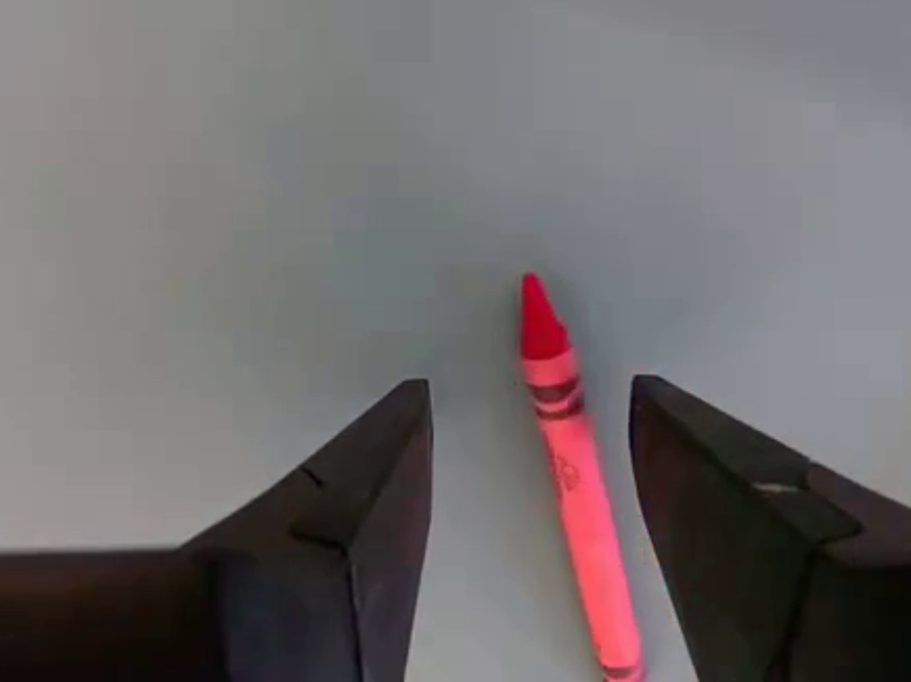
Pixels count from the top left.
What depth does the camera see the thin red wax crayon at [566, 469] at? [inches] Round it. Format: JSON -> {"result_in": 5}
